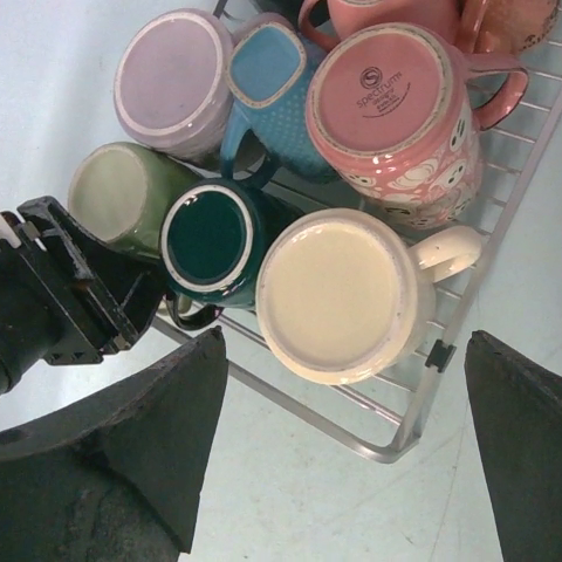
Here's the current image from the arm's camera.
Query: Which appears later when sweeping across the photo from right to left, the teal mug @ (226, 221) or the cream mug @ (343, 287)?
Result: The teal mug
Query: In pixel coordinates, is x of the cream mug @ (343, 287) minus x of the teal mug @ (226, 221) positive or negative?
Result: Positive
